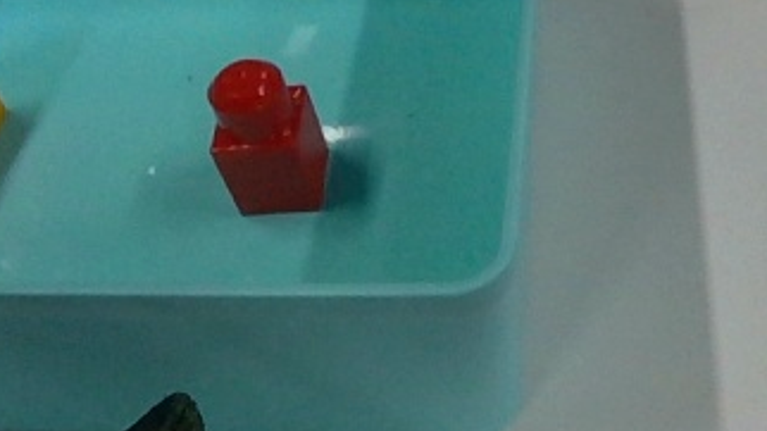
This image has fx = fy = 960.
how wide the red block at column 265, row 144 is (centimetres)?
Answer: About 3.7 cm, judging by the image.
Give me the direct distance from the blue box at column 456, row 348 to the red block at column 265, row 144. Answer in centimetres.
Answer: Looks like 12.8 cm.
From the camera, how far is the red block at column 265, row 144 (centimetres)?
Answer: Somewhere near 33.0 cm.
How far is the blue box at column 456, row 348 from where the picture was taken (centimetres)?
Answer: 23.7 cm, roughly.
